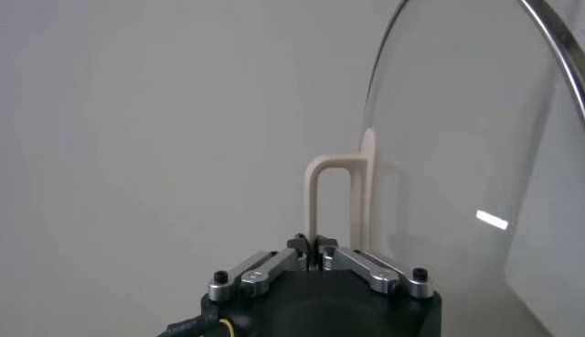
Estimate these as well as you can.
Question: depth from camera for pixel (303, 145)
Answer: ~52.9 centimeters

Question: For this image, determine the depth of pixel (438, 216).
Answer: ~52.7 centimeters

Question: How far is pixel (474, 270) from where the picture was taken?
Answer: ~54.2 centimeters

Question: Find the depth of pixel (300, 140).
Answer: ~52.8 centimeters

